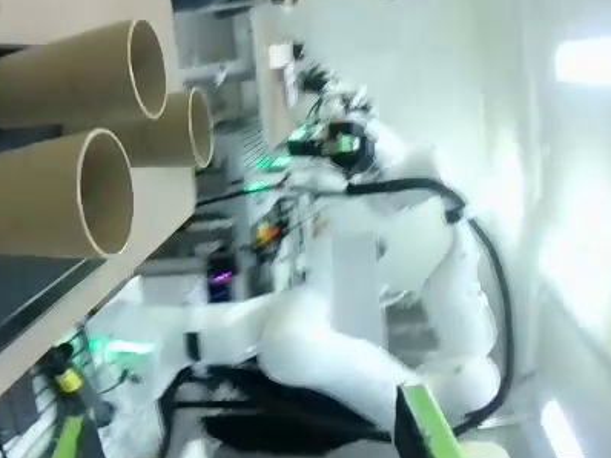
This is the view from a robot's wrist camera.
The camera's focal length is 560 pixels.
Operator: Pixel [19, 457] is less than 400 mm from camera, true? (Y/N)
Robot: N
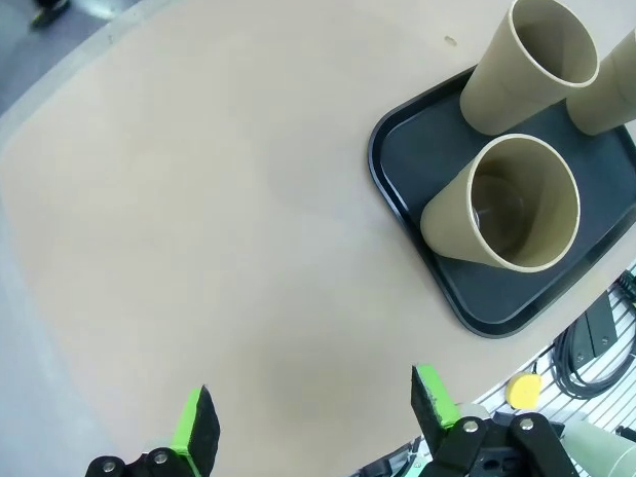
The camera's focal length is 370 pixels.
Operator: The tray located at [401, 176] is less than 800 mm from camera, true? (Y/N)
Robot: Y
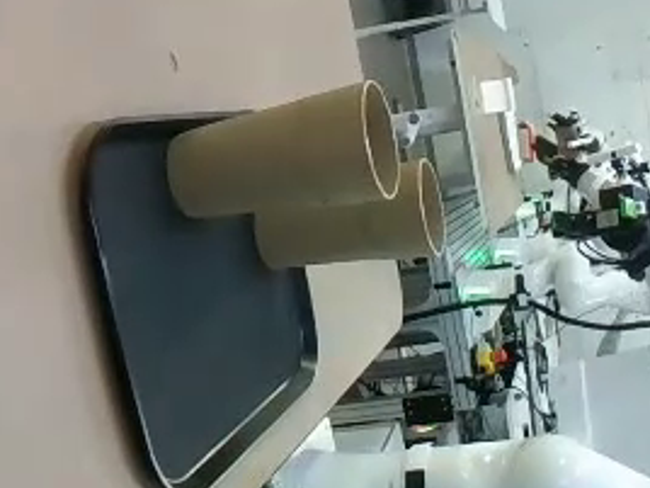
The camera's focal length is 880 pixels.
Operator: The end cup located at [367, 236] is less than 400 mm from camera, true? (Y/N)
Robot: N
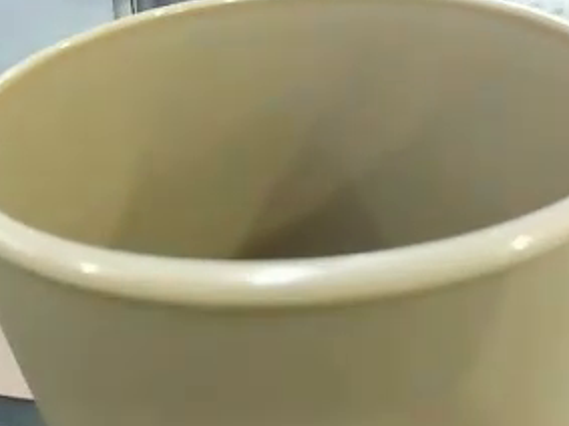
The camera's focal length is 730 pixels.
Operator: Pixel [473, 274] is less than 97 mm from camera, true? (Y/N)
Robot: Y
